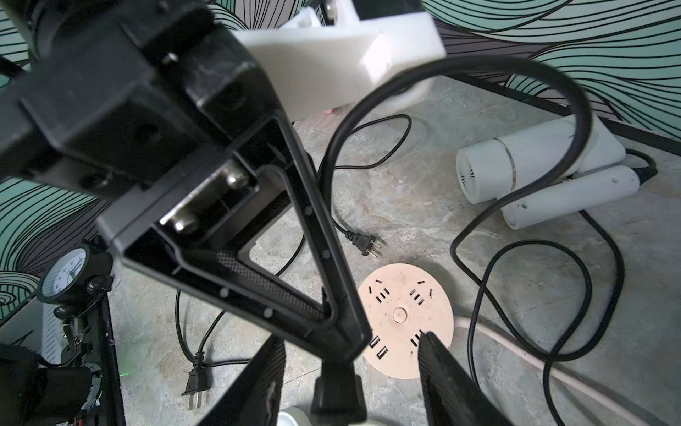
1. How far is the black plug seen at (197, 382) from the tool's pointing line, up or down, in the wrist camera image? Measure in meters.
down: 0.229
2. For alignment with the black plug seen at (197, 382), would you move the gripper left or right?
left
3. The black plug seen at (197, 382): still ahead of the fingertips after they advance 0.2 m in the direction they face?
No.
